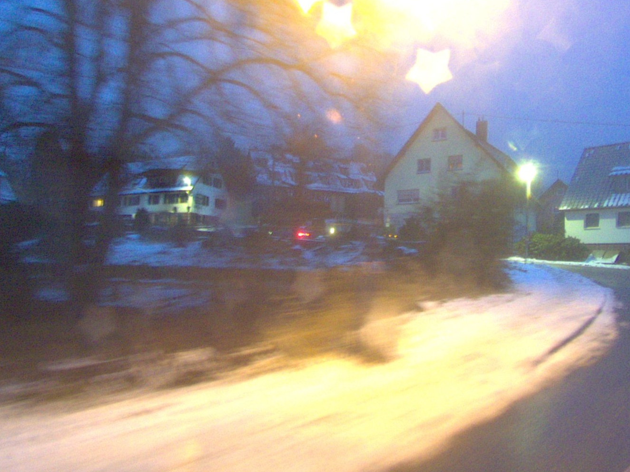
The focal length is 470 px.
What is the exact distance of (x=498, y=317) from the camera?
9040 mm

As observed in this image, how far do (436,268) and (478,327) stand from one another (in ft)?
14.8

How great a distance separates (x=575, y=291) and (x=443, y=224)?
4186 millimetres

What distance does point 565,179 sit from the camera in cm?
8021

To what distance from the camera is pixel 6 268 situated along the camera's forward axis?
45.3ft

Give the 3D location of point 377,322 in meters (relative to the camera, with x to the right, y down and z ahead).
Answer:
(1.02, 1.40, 8.06)

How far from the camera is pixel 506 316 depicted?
29.9 feet

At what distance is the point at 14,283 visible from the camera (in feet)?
43.9

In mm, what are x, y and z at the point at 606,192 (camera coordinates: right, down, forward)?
(20947, -3045, 37703)

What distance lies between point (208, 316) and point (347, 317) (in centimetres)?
234

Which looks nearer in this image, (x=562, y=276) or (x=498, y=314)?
(x=498, y=314)

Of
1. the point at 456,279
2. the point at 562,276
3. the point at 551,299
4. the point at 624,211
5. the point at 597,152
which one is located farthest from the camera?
the point at 597,152

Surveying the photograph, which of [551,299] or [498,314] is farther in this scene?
[551,299]

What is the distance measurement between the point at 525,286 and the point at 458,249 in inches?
93.9

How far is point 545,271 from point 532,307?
34.6 ft

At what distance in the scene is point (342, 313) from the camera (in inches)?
296

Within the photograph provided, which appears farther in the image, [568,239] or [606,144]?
[606,144]

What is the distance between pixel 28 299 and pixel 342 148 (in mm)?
11057

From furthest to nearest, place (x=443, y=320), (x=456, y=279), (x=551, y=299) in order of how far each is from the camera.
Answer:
1. (x=551, y=299)
2. (x=456, y=279)
3. (x=443, y=320)

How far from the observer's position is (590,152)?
41.7m

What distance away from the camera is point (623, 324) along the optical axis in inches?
387

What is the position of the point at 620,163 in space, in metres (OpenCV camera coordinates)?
(21.94, -5.03, 37.87)

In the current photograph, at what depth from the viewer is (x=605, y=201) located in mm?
36912
